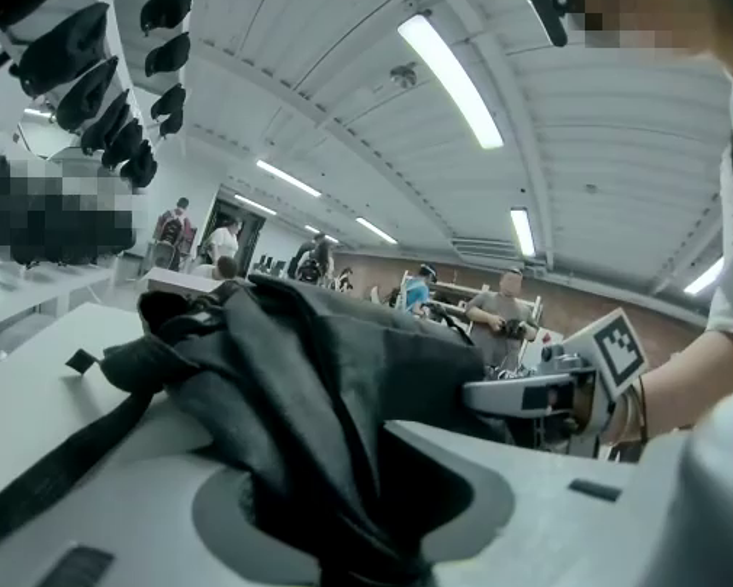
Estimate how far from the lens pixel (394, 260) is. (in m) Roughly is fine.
Measured from the camera, pixel (394, 260) is 5.05 metres away.
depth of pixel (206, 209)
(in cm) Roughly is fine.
Pixel (206, 209) is at a depth of 405 centimetres.
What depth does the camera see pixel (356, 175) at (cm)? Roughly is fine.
Looking through the camera, pixel (356, 175) is about 346 centimetres away.
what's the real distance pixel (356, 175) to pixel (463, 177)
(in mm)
Measured in 3D, the distance from pixel (356, 175) to pixel (463, 177) is 1704 millimetres.
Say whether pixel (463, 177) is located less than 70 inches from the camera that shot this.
No.
